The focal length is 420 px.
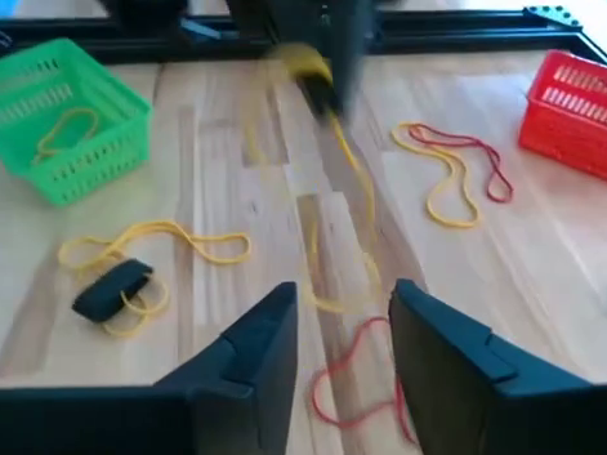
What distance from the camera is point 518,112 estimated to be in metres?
0.461

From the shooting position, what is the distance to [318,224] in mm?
351

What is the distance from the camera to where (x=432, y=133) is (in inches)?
16.95

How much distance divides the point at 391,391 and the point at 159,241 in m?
0.206

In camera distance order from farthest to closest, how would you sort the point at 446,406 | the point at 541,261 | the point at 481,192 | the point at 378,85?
the point at 378,85, the point at 481,192, the point at 541,261, the point at 446,406

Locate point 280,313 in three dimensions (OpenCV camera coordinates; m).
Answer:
(-0.004, 0.017, 0.081)

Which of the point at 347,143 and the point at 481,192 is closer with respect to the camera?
the point at 481,192

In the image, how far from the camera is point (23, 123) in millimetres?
402

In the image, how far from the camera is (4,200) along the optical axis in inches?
13.75

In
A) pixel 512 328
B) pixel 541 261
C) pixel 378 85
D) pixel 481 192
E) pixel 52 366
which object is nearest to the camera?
pixel 52 366

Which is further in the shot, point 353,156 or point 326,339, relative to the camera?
point 353,156

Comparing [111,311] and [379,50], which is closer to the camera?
[111,311]

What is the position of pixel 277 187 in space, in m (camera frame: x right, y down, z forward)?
(-0.023, -0.036, 0.375)

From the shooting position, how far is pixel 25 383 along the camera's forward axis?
0.262 meters

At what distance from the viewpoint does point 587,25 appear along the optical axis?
22.32 inches

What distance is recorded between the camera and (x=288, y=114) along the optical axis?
1.439 ft

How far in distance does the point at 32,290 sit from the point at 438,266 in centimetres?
30.5

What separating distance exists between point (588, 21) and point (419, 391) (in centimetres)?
70.0

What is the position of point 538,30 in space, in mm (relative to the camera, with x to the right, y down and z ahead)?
(313, -263, 547)

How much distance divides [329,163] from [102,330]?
0.775 feet

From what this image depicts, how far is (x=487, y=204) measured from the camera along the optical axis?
375 mm

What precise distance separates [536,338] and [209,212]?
0.889ft

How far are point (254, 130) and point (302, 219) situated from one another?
0.122 m
